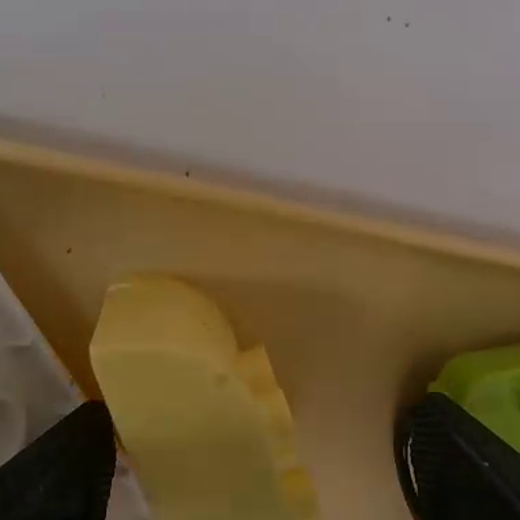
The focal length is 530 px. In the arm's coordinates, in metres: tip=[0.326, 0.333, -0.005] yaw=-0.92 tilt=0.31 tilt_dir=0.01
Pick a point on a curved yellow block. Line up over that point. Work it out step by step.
Curved yellow block: pixel (199, 434)
Where the gripper would land: (266, 426)
Gap right in the image ≈ -0.012 m
Gap up in the image ≈ 0.006 m
Image right, in the arm's axes = (cos(yaw), sin(yaw)) = (cos(-0.92), sin(-0.92)) = (0.606, -0.796)
Image up, in the arm's axes = (-sin(yaw), cos(yaw)) = (0.796, 0.606)
Move = gap right × image right + gap up × image up = -0.012 × (0.606, -0.796) + 0.006 × (0.796, 0.606) = (-0.002, 0.013) m
Goal = tip + move = (0.326, 0.333) + (-0.002, 0.013) = (0.324, 0.346) m
Length of the move = √((-0.002)² + 0.013²) = 0.013 m
Lined up before the move (within 0.02 m)? 0.013 < 0.02, so yes
